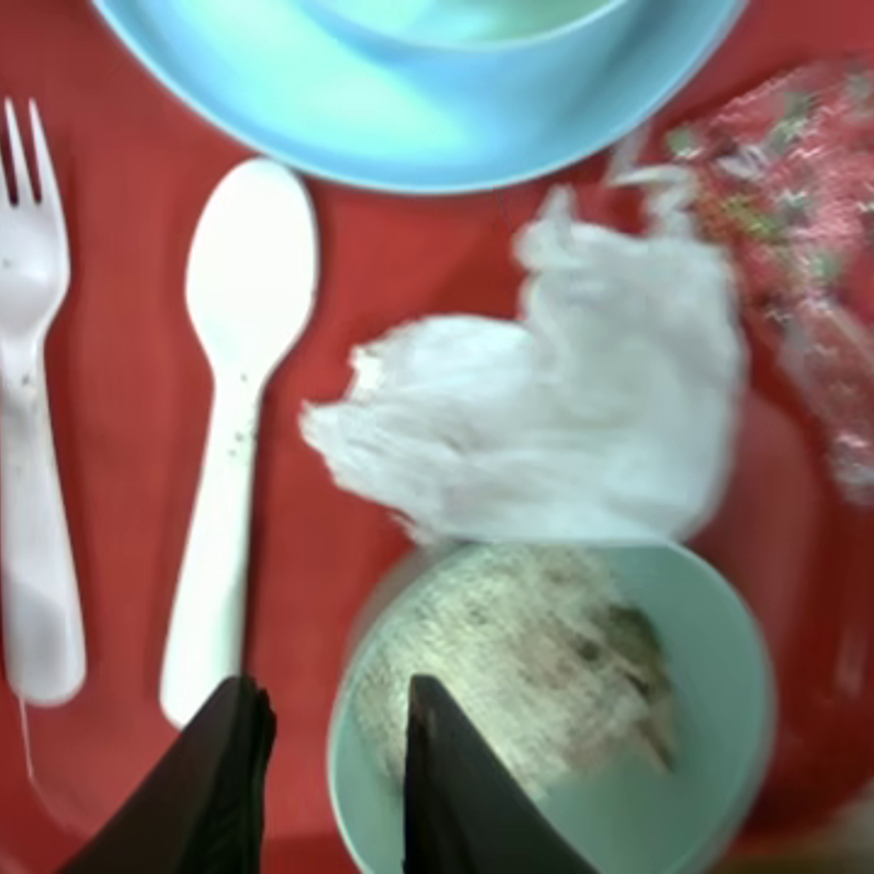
1. How far away along the pointing direction is the napkin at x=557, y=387 from the gripper fingertips? (Unit: inches)
4.4 inches
2. How far away along the pointing direction is the plate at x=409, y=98 from the gripper fingertips? (Unit: inches)
5.9 inches
3. How far away along the pointing direction is the spoon from the gripper fingertips? (Unit: inches)
5.0 inches
4. How far away along the pointing direction is the wrapper from the gripper fingertips? (Unit: inches)
6.3 inches
5. Q: in the gripper's frame, how should the end effector translate to align with the wrapper? (Unit: inches)
Right 5.7 inches, then up 0.6 inches
6. Which way is the plate, left or right of the gripper jaws?
Right
7. In this wrist-cam shot, is the napkin right of the fingers? True or false?
True
8. Is it a move to the right to line the TCP up with the spoon? True or false?
False
